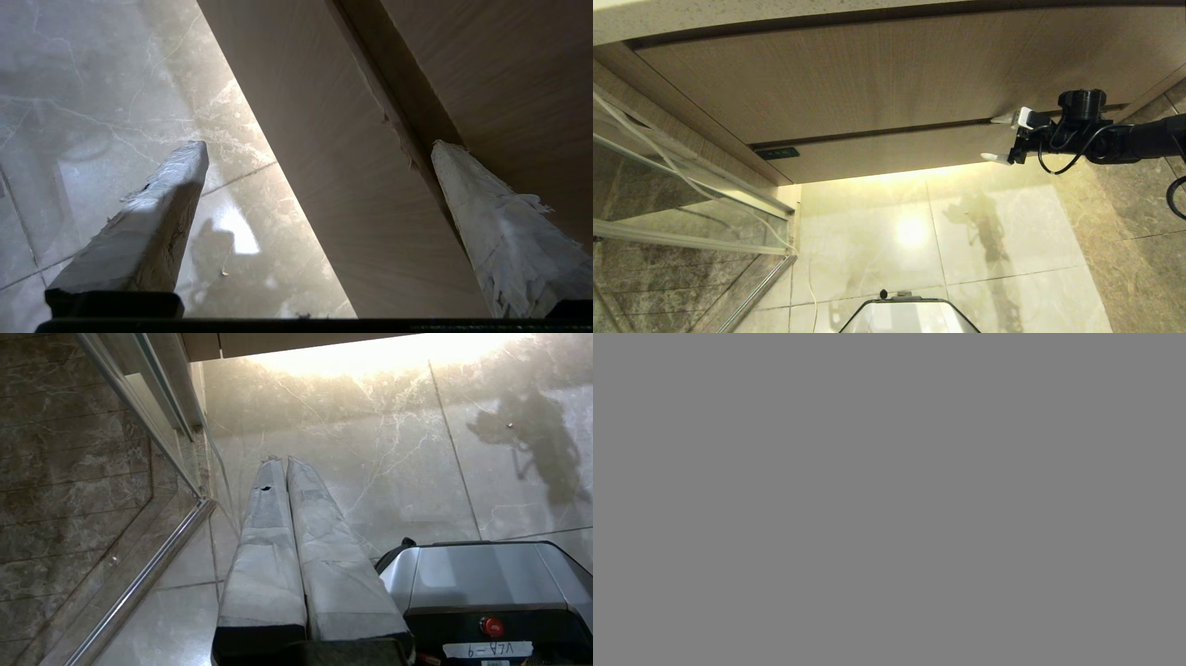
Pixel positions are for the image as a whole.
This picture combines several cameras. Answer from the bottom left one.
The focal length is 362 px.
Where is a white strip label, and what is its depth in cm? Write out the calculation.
Pixel: (487, 649)
Edges: (444, 652), (533, 649)
Apparent size = sqrt((533 - 444)**2 + (652 - 649)**2) = 89 px
Physical size ~ 12.8 cm
Distance from the camera = focal length * physical size / apparent size = 362 * 12.8 / 89 = 52.1 cm
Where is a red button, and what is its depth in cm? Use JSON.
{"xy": [491, 627], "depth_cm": 51.7}
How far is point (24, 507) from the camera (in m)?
0.79
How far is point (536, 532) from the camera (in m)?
0.79
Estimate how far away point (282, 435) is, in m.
0.86
